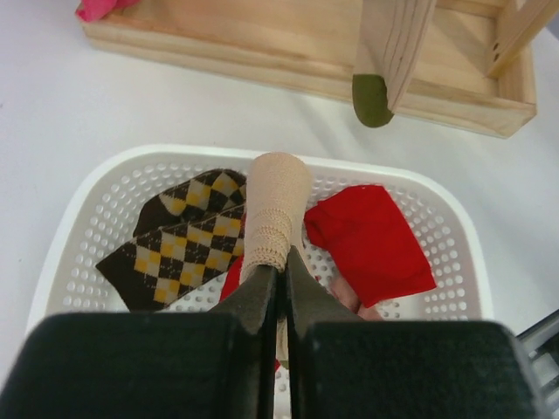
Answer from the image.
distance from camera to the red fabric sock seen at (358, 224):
328 mm
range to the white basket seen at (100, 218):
305 mm
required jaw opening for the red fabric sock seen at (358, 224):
79 mm
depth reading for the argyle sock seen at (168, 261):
328 mm
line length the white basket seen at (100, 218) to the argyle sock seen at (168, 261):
72 mm
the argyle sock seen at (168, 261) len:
134 mm
